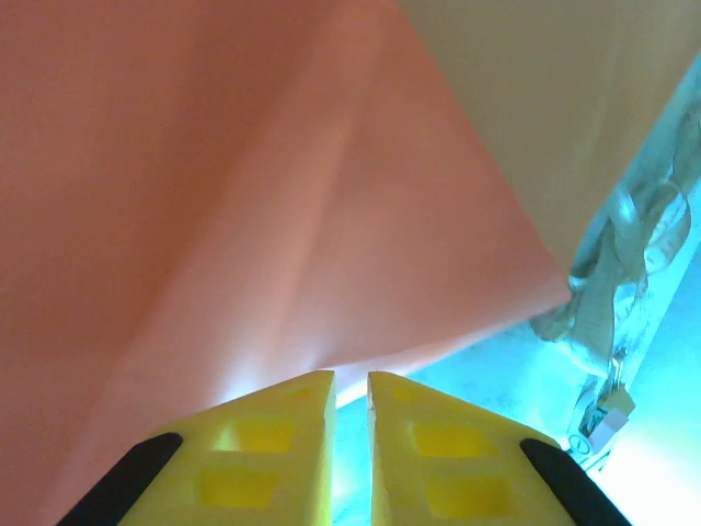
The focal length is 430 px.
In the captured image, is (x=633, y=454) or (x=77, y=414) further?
(x=633, y=454)

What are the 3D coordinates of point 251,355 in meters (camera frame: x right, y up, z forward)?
(-0.032, -0.031, 0.142)

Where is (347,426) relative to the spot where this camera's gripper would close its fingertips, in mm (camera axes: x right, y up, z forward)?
(-2, -49, 108)

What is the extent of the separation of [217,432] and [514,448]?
0.04 metres

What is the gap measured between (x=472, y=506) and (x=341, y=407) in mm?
137

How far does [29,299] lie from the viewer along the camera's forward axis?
100mm

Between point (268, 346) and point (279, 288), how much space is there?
0.071 feet

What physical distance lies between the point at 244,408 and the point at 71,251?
6.2 centimetres

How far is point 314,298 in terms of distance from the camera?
5.85 inches

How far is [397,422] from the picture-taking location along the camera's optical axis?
0.228ft

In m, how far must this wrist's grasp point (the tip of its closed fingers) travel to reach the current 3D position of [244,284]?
0.05

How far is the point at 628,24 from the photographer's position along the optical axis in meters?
0.22

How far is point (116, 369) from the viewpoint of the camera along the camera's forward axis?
118mm

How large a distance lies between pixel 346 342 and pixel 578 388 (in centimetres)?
33.2

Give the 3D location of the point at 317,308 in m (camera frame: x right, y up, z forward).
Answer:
(-0.011, -0.017, 0.151)

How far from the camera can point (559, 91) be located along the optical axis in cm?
20.4

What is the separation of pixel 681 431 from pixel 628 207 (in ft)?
1.30

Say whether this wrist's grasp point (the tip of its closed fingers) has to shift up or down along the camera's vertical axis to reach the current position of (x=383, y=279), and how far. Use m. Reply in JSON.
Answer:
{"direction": "up", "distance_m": 0.023}

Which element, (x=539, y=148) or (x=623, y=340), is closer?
(x=539, y=148)

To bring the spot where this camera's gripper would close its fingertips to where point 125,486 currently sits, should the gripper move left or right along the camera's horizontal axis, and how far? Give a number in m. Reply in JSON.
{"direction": "left", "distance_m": 0.029}

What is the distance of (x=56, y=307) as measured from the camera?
0.10 m

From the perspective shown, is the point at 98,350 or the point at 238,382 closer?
the point at 98,350

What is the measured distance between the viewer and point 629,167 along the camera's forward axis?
0.926 feet

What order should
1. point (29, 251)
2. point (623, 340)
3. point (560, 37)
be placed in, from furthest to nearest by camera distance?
point (623, 340), point (560, 37), point (29, 251)

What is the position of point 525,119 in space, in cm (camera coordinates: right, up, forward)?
(8.2, 6.5, 19.7)

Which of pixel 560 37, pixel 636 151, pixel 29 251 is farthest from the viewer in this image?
pixel 636 151

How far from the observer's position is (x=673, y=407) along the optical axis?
527 mm
